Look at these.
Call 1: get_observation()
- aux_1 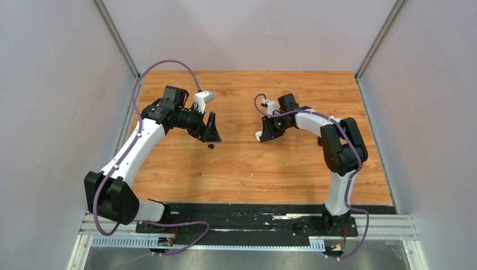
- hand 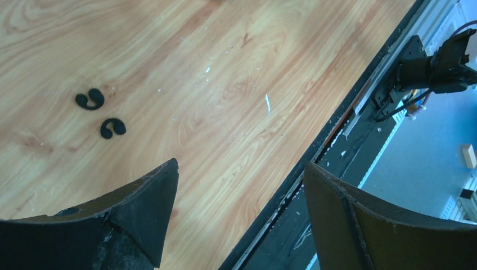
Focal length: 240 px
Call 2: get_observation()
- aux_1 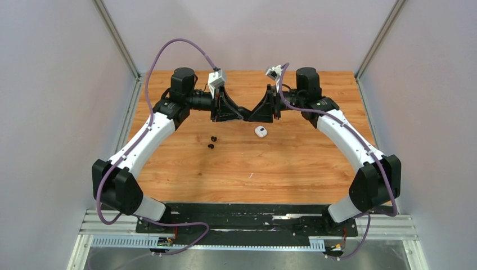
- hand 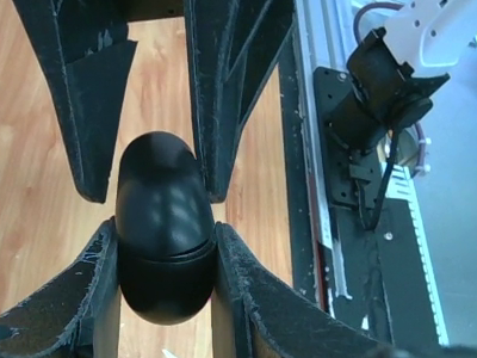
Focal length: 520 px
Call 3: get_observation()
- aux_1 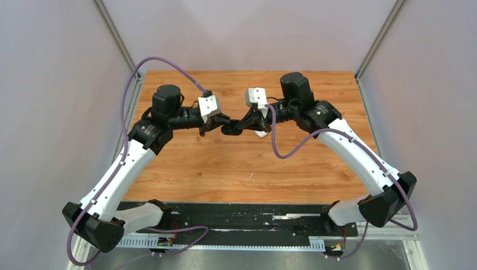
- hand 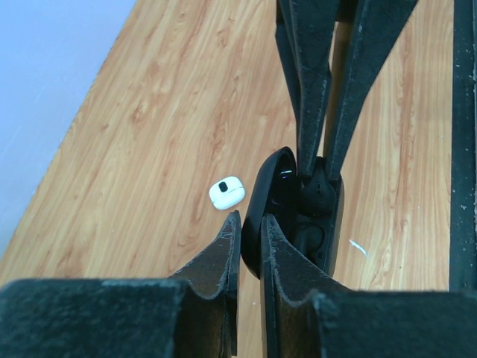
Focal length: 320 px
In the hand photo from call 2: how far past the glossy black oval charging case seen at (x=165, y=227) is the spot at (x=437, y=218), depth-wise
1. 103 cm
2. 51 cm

2

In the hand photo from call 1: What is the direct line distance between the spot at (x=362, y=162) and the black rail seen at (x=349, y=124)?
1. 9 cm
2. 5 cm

1

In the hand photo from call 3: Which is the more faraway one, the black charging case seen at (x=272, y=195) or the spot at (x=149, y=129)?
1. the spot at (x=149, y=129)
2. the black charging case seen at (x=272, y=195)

1

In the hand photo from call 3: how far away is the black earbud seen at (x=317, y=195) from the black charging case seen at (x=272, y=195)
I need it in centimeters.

2 cm

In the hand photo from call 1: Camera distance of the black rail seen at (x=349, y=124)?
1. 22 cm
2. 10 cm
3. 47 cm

3

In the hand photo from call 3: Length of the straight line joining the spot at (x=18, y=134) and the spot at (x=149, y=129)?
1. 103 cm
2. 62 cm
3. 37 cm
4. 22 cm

4

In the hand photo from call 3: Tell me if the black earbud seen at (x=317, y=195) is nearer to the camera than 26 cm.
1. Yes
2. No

1

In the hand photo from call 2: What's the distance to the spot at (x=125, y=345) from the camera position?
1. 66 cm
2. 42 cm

2

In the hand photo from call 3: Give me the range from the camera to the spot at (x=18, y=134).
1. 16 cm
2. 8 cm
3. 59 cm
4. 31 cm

3

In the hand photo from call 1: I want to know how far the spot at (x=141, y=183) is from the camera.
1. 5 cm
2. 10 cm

2

